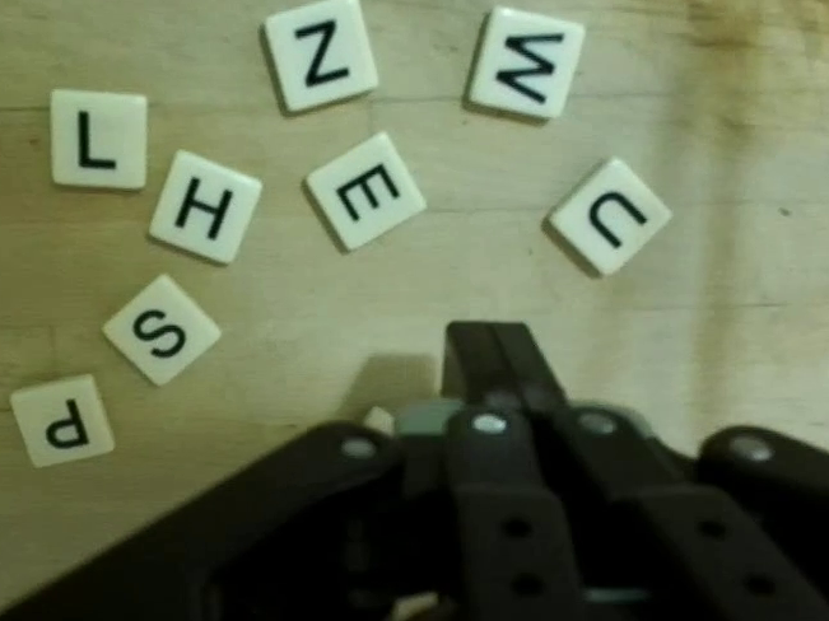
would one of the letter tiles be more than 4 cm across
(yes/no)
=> No.
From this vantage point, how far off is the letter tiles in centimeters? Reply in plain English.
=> Its depth is about 19.1 cm.
